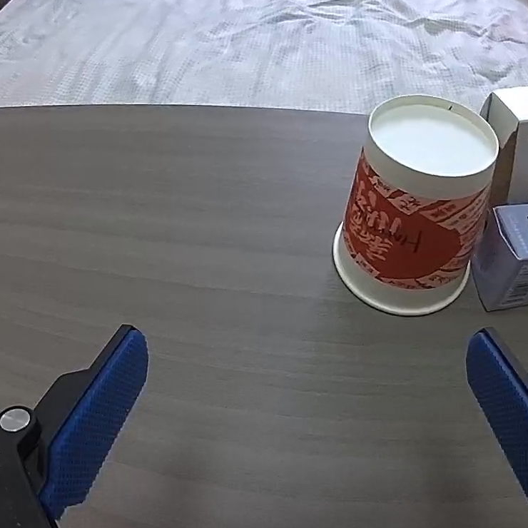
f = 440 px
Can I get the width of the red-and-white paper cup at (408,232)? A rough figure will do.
6cm
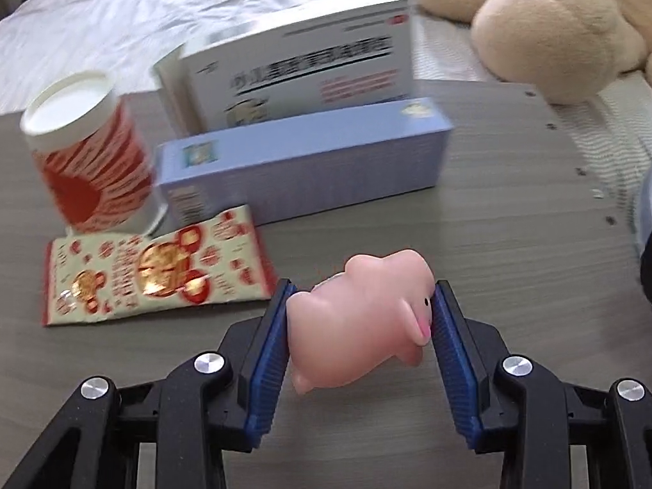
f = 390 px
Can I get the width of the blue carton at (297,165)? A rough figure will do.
5cm
